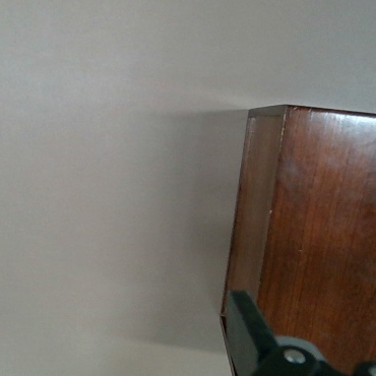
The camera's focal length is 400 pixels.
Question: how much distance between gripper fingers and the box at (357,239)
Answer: 0.347 meters.

